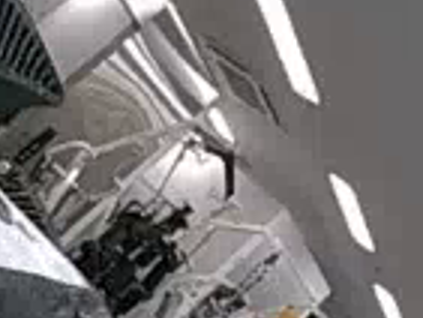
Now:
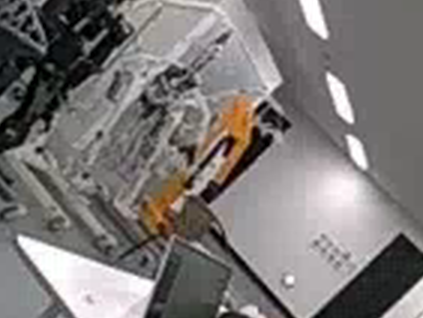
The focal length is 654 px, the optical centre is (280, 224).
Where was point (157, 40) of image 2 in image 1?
[207, 259]
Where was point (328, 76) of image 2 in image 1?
[376, 288]
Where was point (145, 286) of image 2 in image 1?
out of view
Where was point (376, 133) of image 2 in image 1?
out of view
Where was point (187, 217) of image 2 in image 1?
out of view
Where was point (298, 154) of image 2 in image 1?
out of view
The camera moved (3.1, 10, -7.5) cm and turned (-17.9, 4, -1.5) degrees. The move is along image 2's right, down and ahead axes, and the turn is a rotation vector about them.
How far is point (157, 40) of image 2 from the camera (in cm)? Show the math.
Match in image 1: (207, 259)
Lens distortion: small
Without the rotation = (207, 259) rotated by (17.9, -4, 1.5) degrees = (159, 47)
Disparity in y = 47 - 40 = 7 px, too small to triangulate
Depth: about 628.7 cm
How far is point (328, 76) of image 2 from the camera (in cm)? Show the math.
Match in image 1: (376, 288)
Lens distortion: small
Without the rotation = (376, 288) rotated by (17.9, -4, 1.5) degrees = (332, 83)
Disparity in y = 83 - 76 = 7 px, too small to triangulate
Depth: about 720.7 cm
